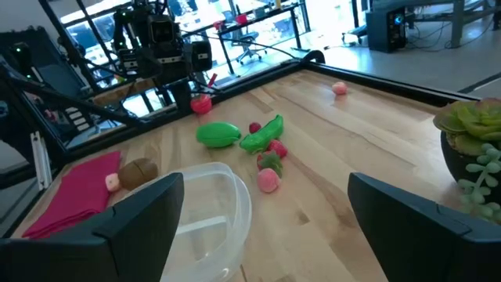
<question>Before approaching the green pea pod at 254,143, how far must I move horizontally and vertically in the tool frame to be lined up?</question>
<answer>left: 0.3 centimetres and down: 9.9 centimetres</answer>
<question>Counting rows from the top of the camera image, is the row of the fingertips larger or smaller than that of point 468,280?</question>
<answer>smaller</answer>
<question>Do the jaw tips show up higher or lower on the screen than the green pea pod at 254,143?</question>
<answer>lower</answer>
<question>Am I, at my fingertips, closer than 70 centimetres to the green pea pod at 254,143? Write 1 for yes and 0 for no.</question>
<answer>1</answer>
